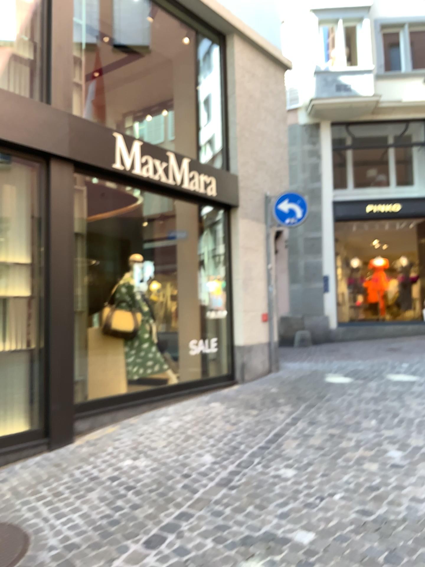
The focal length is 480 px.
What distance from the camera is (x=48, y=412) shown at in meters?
4.40

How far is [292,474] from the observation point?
3.44 m

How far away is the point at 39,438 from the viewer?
4.38 meters

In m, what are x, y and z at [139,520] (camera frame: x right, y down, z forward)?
(-0.45, 1.47, 2.95)

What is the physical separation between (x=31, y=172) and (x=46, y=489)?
271cm

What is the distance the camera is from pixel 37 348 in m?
4.33

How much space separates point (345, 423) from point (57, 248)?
315 centimetres

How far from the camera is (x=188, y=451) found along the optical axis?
4.03 m

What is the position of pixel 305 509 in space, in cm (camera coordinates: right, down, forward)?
(56, 138, 290)

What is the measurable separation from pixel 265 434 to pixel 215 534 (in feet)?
5.63

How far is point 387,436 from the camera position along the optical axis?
13.1 ft

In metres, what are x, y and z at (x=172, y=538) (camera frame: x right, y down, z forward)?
(-0.23, 1.46, 2.72)

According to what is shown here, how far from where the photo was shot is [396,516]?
2.70 metres

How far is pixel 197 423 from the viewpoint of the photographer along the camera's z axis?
4.80m

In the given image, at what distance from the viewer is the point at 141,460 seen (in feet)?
12.7
